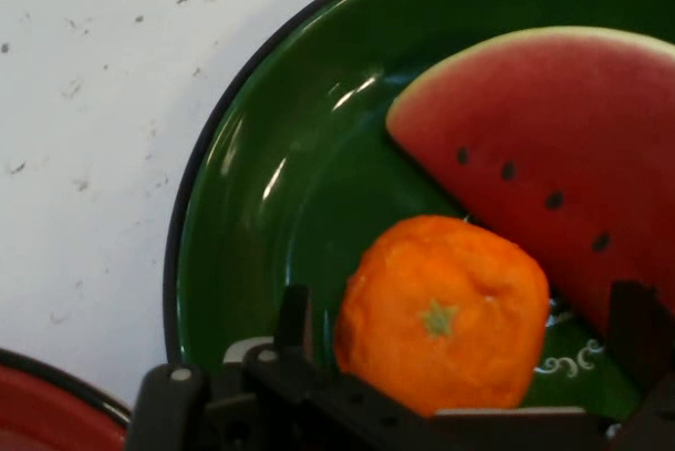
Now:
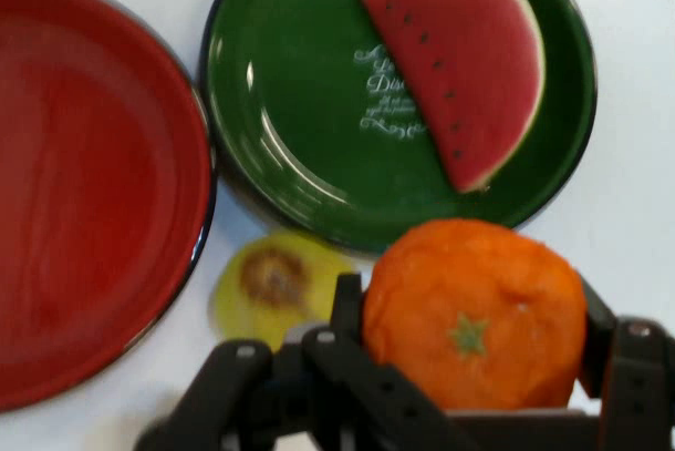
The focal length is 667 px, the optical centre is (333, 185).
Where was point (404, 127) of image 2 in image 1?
[571, 355]
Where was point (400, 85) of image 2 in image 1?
hidden
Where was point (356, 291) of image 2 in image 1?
on the gripper
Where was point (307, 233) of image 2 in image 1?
out of view
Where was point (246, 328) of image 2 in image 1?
out of view
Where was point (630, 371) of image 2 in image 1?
on the gripper
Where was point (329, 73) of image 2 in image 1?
hidden
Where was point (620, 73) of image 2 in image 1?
out of view
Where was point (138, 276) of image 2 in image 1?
out of view
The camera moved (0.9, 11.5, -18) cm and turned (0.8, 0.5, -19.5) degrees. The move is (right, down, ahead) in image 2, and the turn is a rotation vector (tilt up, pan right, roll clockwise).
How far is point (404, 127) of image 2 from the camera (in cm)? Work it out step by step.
In image 1: (571, 355)
Lens distortion: small
Corrected for the turn = (571, 355) rotated by (-0.8, -0.5, 19.5) degrees = (494, 433)
Shift in y = 433 - 127 = 306 px
Pixels from centre = 433 - 185 = 248 px
Depth = (focal length · move down - pixels from centre · move ahead) / shift = (667 · 11.5 - 248 · (-18)) / 306 = (7670.5 - (-4464)) / 306 = 12134.5 / 306 = 39.7 cm
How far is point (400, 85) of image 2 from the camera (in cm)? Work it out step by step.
In image 1: hidden, so can't triangulate
Estimated depth ≈ 40.6 cm
